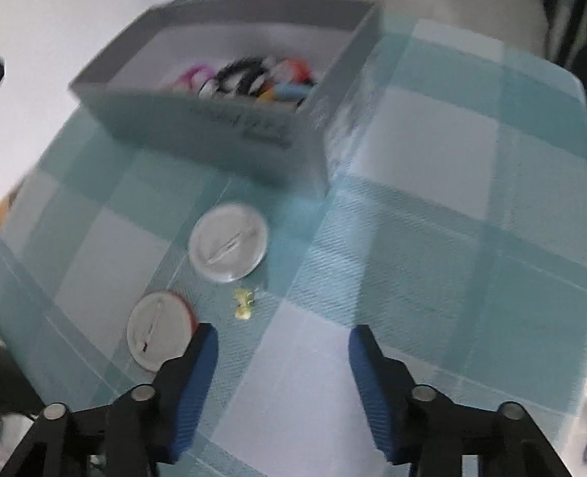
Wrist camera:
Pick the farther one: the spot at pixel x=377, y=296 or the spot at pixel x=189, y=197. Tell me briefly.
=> The spot at pixel x=189, y=197 is further.
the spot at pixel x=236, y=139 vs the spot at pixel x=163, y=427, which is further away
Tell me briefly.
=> The spot at pixel x=236, y=139.
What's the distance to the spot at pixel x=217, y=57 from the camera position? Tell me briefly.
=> Estimated at 21.8 cm.
